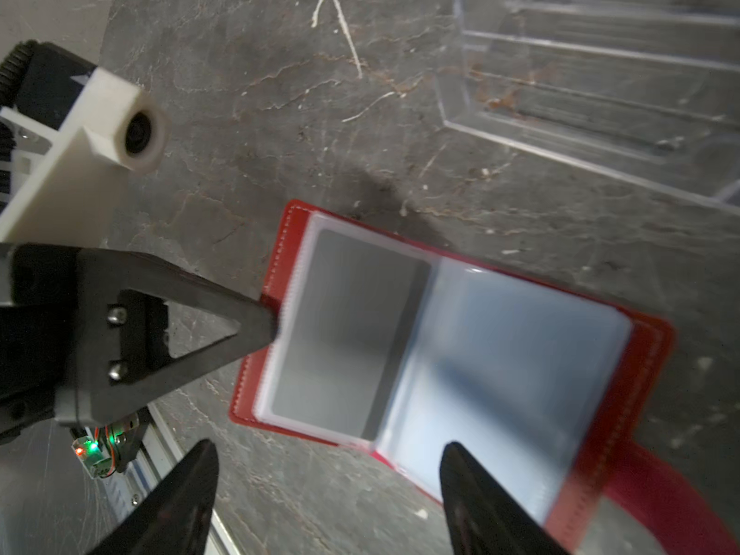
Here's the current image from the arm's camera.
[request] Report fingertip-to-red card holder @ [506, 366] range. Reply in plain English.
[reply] Straight-line range from the fingertips to the red card holder @ [506, 366]: 0.080 m.
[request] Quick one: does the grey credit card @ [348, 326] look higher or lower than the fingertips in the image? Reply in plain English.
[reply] The grey credit card @ [348, 326] is higher in the image.
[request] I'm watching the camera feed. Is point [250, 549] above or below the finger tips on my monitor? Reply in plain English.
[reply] Point [250, 549] appears below the finger tips in the shot.
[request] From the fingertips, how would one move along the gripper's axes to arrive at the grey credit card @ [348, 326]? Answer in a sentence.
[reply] Seen from the gripper's frame, the fingertips reach the grey credit card @ [348, 326] by moving 0.009 m to the right, 0.004 m up and 0.058 m forward.
